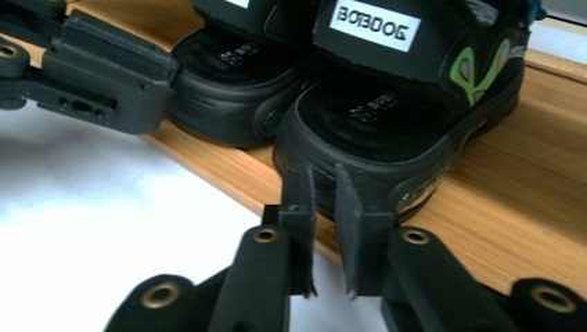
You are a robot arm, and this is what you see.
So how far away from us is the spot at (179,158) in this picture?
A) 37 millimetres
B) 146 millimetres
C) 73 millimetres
B
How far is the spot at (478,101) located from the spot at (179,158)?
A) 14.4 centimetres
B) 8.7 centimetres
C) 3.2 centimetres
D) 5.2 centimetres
A
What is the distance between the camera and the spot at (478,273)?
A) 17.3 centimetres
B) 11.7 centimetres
B
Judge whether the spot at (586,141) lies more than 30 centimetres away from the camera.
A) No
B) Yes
A
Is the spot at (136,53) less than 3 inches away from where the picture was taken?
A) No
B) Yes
A
